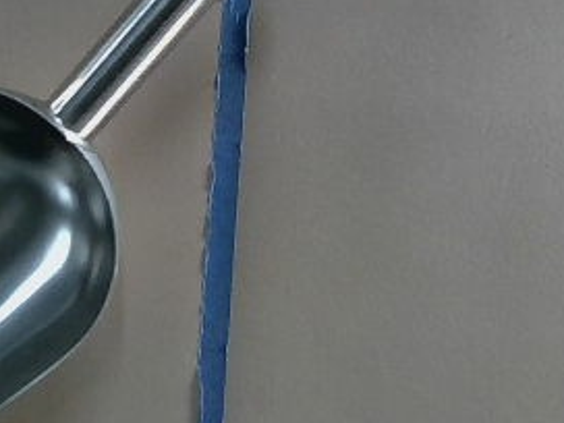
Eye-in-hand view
what is distance between the surface at (278, 318) and the surface at (397, 388)
Roughly is fine. Don't use digits. -> two inches
How far from the camera would you say the surface at (500, 175) is? Roughly is fine. Don't use digits. -> fourteen inches
Measure how far the surface at (280, 341) and the surface at (77, 98) are from each other. Roughly is fine. Don't use digits. -> five inches
Does the surface at (280, 341) appear closer to the camera than the surface at (77, 98) in this picture? -> no
Camera-to-surface at (237, 349) range? Roughly is fine. Don't use digits. -> fourteen inches
From this vantage point, how far off is the surface at (278, 318)? Roughly is fine. Don't use digits. -> fourteen inches
From the camera, how far is the surface at (397, 388)? Roughly is fine. Don't use digits. -> fourteen inches
